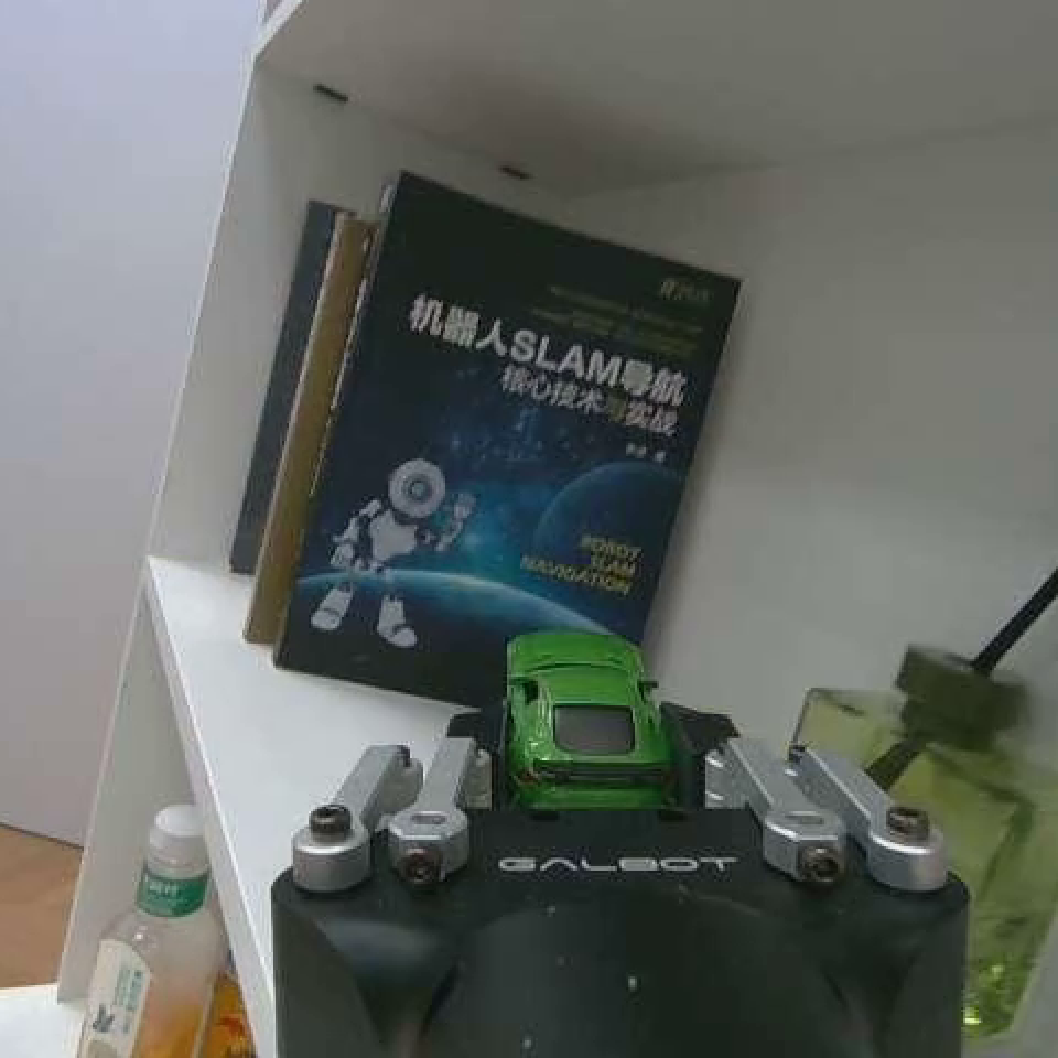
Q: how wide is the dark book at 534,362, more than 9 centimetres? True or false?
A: true
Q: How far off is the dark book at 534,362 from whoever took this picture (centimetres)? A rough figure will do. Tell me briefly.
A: 41 centimetres from the camera.
